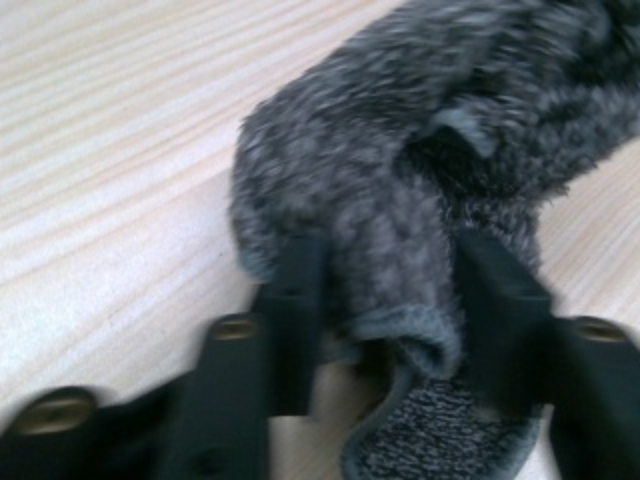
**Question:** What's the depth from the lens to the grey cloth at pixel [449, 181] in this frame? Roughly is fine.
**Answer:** The camera is 10 centimetres from the grey cloth at pixel [449, 181].

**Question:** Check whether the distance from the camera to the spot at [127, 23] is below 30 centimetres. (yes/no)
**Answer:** yes

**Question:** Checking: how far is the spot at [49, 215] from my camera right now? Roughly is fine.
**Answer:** 14 centimetres, roughly.

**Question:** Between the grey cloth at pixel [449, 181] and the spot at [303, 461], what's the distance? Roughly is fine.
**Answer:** ~8 centimetres

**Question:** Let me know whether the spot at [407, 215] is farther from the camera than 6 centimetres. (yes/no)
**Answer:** yes

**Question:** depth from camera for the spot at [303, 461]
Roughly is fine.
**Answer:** Roughly 12 centimetres from the viewpoint.

